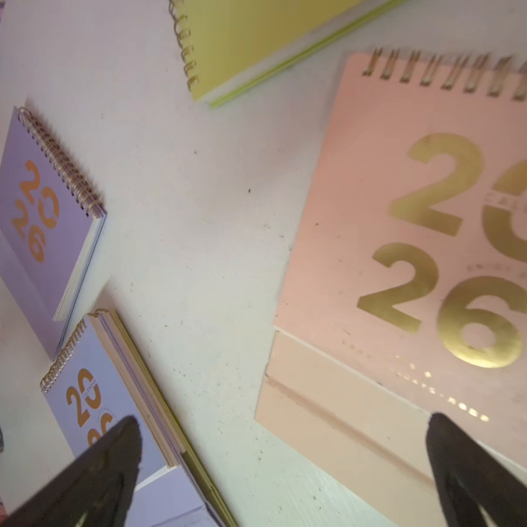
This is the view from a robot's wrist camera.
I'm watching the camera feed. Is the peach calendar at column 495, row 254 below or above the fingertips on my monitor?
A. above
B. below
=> A
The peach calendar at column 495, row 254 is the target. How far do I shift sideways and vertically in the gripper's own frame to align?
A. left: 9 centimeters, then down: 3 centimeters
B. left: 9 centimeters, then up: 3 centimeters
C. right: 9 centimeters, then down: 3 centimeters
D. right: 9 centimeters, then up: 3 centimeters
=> D
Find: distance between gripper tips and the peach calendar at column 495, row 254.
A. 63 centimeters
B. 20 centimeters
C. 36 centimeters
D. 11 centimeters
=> D
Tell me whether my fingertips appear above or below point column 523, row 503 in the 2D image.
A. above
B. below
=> A
